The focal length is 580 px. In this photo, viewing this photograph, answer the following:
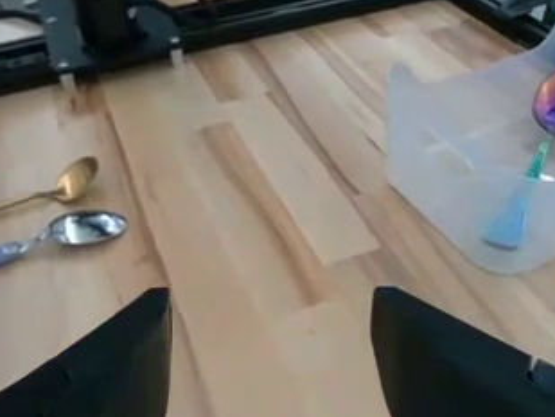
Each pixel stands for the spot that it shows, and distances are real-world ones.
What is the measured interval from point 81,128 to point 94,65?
77 millimetres

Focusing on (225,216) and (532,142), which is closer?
(225,216)

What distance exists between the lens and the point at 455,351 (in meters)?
0.081

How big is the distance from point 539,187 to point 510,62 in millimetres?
188

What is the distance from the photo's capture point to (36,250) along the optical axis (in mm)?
377

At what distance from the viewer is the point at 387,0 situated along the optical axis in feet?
2.083

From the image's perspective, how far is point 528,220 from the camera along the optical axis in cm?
33.2

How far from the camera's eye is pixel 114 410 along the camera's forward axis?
65mm

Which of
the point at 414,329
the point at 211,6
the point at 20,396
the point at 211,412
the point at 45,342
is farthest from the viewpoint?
the point at 211,6

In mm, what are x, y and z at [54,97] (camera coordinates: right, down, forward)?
(-205, -101, 520)

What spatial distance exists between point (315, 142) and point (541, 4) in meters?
0.292

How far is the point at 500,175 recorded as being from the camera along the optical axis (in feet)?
1.029

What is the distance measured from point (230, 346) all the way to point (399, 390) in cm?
23.6

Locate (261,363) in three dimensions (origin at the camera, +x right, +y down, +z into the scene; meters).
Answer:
(-0.009, 0.083, 0.313)

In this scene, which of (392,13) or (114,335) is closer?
(114,335)

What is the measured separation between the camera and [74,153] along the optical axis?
456 mm

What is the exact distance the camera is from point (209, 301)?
1.134 feet
